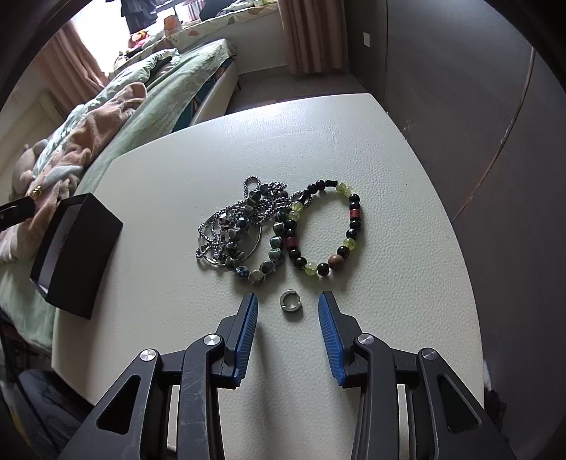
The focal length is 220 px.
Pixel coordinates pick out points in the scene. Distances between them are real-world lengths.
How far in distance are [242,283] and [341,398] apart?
0.307 ft

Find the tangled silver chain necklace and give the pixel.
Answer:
(234, 226)

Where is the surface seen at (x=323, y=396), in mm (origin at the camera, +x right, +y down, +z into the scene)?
(20, 83, 96)

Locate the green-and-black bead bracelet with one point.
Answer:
[329, 230]

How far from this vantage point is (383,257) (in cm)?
12.7

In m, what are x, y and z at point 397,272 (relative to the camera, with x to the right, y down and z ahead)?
(0.068, 0.018, 0.121)

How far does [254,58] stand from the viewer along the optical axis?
1.172 m

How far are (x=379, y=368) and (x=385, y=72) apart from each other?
1173mm

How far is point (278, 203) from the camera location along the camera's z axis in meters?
0.157

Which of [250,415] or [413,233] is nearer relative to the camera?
[250,415]

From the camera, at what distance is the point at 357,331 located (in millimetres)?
81

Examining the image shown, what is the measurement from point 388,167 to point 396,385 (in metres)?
0.162

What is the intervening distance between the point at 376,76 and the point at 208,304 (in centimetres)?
128.0

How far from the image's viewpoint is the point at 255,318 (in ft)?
0.370

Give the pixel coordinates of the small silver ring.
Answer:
(291, 301)

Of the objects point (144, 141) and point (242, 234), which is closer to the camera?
point (242, 234)

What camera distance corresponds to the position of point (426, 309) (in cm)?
10.5

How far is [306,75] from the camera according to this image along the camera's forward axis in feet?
4.131

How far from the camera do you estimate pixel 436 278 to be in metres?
0.112

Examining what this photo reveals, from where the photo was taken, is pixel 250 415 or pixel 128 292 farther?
pixel 128 292
